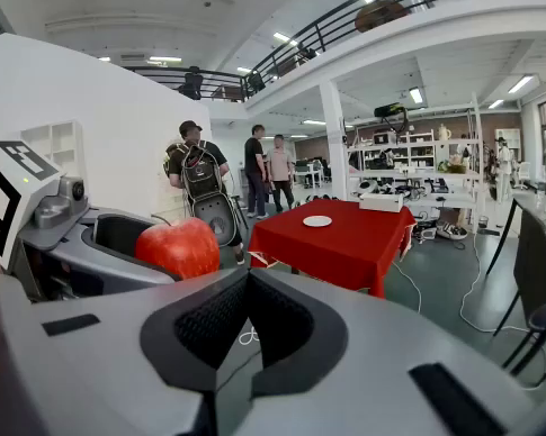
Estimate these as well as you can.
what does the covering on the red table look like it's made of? fabric
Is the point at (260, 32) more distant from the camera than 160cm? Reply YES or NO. YES.
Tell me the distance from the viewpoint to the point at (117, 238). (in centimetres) Around 14cm.
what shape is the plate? the plate is round.
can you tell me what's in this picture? it's a wide view of a bright indoor workspace with an apple close to the camera, a table covered in a red cloth, some people standing in the back and cluttered shelves on the right.
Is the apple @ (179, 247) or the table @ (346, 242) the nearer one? The apple.
